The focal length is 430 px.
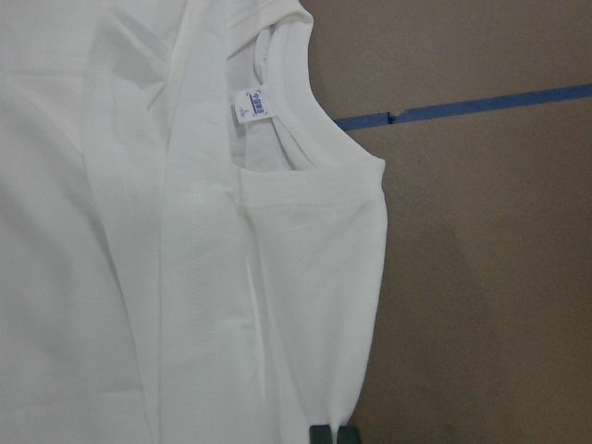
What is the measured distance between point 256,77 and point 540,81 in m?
0.190

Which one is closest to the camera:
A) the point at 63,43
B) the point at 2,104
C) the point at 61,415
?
the point at 61,415

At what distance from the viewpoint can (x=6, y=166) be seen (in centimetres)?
26.2

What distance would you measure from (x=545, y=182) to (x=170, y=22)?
26.8 centimetres

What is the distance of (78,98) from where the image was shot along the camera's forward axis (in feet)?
0.915

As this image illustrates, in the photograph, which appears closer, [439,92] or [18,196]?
[18,196]

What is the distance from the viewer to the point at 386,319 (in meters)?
0.226

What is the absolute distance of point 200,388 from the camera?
192mm

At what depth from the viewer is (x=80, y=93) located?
0.919 ft

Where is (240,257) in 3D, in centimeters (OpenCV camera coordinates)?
(-3.0, 2.0, 22.6)

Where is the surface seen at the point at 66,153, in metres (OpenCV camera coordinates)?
(-0.141, -0.041, 0.261)

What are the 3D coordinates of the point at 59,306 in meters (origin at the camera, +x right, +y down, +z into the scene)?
(-0.126, 0.046, 0.227)

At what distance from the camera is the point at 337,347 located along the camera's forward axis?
0.183 meters

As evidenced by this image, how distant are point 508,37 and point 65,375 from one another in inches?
13.71

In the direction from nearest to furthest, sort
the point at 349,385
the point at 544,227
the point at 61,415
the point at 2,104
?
the point at 349,385
the point at 61,415
the point at 544,227
the point at 2,104

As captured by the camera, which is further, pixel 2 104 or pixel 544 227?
pixel 2 104

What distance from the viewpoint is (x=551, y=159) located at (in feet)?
0.854

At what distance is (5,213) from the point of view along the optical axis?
25.0 cm

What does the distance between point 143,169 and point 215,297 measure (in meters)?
0.093

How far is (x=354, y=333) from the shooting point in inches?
7.30

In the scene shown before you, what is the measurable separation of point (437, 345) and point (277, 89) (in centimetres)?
18.3

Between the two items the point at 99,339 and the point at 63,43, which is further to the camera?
the point at 63,43
